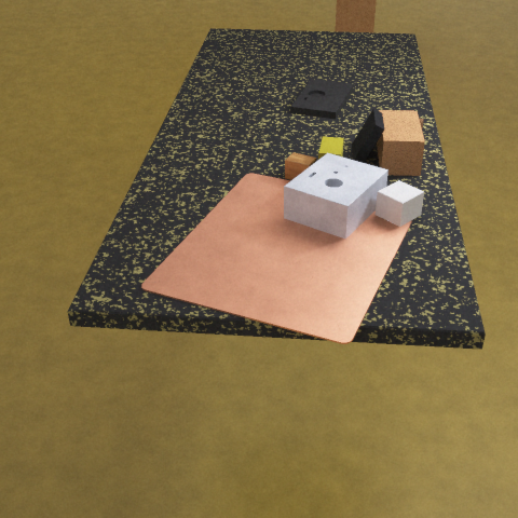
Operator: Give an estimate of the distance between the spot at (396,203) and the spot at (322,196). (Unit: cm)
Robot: around 11.1 cm
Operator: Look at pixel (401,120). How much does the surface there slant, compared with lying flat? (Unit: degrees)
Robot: around 0 degrees
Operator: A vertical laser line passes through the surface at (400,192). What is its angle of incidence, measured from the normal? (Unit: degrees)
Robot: around 0 degrees
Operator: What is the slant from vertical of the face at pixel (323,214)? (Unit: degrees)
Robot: around 0 degrees
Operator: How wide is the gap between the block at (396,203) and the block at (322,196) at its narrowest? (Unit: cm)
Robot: around 0.6 cm
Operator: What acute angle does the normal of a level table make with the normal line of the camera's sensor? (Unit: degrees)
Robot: around 55 degrees
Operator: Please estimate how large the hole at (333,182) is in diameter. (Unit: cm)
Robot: around 2.7 cm
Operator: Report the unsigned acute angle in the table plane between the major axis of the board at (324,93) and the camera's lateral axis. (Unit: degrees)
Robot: around 71 degrees
